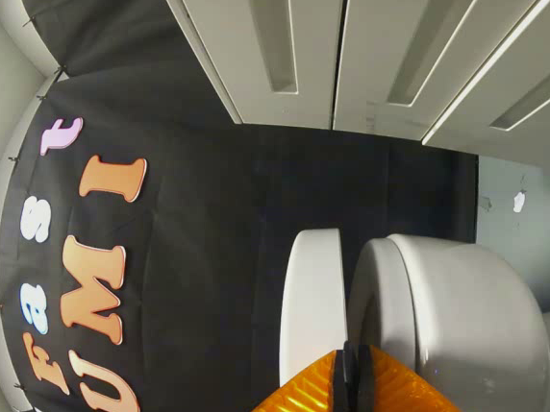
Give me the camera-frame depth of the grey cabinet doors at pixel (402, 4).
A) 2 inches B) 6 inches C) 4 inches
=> B
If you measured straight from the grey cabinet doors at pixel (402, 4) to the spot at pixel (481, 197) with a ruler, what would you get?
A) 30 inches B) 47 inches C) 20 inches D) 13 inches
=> A
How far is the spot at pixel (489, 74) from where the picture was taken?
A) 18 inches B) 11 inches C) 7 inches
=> C
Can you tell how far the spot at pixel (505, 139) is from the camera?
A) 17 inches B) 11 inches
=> B
